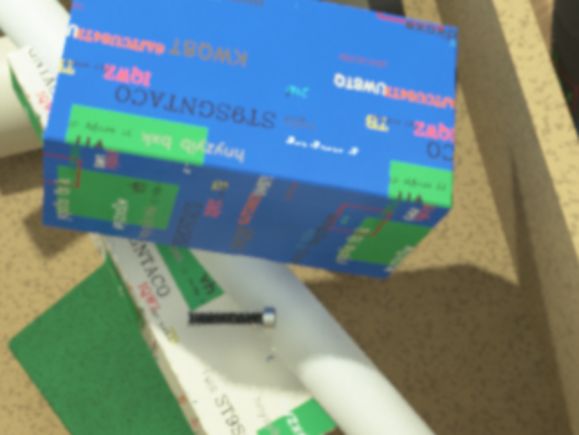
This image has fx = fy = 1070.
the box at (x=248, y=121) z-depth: 34.0 centimeters
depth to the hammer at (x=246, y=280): 40.4 centimeters
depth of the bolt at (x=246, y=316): 39.4 centimeters
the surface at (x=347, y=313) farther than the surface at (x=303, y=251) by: 11.0 centimeters
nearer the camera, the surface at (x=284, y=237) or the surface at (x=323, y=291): the surface at (x=284, y=237)
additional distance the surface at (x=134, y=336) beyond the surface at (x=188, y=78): 13.3 centimeters
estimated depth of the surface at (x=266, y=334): 40.7 centimeters
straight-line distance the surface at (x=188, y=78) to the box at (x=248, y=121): 2.4 centimeters
